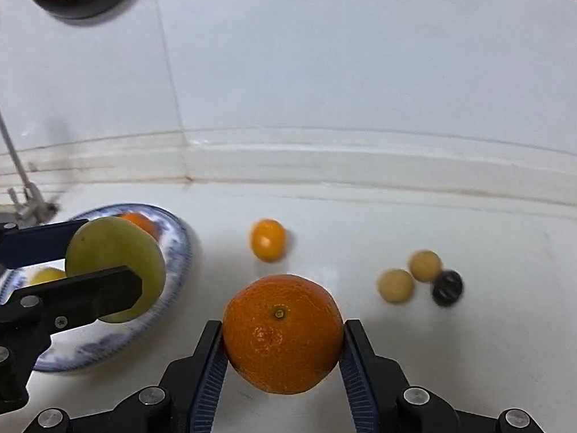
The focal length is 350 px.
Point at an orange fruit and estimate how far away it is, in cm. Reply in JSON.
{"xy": [282, 325], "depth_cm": 9.8}
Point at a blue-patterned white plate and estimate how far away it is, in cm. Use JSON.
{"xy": [85, 345], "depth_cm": 23.4}
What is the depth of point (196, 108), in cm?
37.9
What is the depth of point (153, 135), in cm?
41.2
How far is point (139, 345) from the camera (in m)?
0.244
